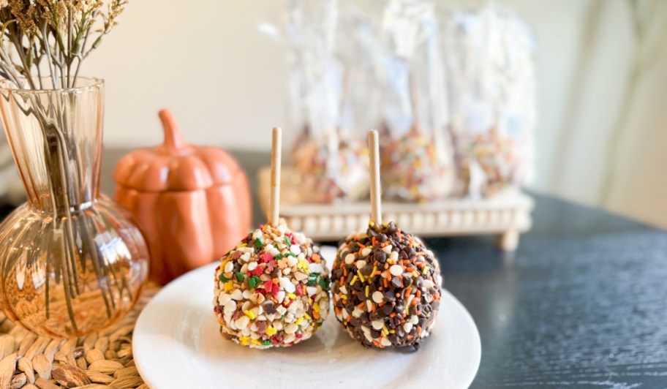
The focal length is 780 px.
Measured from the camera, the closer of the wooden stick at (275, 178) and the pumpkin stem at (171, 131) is the wooden stick.
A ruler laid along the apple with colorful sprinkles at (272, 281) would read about 6.6 inches.
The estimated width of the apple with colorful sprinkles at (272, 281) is 3.4 inches.
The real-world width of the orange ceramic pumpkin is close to 4.2 inches.
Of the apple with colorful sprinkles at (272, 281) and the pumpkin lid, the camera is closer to the apple with colorful sprinkles.
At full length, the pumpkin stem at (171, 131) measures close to 1.5 inches.
